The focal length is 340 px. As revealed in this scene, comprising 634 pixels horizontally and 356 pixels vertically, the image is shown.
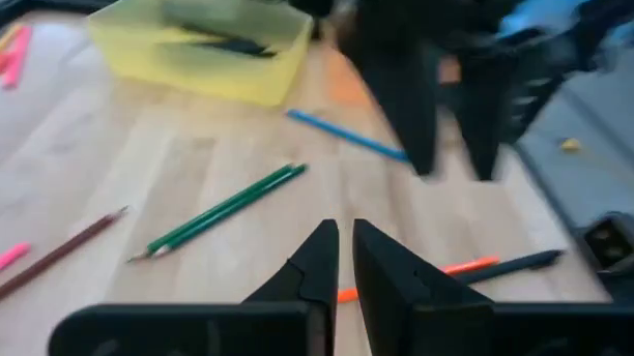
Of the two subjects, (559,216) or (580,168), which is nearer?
(559,216)

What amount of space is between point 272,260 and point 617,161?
2.368 metres

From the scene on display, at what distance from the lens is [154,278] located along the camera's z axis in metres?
0.257

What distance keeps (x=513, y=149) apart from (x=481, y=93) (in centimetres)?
29.7

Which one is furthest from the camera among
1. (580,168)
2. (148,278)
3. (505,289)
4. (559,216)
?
(580,168)

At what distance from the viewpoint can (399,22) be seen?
0.483 feet

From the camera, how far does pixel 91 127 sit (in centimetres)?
36.6

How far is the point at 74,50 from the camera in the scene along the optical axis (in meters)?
0.474

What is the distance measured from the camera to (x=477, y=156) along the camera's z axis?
0.189 meters

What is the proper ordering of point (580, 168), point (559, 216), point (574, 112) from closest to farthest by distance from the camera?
point (559, 216)
point (580, 168)
point (574, 112)

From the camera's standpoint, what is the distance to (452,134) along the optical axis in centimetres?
44.6

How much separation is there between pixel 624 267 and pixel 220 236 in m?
0.349

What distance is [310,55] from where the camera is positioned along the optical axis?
1.805ft

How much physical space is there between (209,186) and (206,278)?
0.099 metres

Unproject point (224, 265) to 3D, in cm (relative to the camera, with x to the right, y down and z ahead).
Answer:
(-7.6, 7.1, 27.2)

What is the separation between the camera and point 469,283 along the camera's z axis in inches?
11.25

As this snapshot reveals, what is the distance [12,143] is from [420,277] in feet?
1.404

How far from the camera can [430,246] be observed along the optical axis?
0.312 metres

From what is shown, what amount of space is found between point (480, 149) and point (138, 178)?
29.9 centimetres

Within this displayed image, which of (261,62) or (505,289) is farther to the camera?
(261,62)

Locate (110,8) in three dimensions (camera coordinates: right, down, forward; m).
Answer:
(-0.271, -0.222, 0.434)

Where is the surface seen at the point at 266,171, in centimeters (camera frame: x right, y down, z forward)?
(-5.3, -0.7, 35.4)

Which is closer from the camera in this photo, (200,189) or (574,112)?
(200,189)
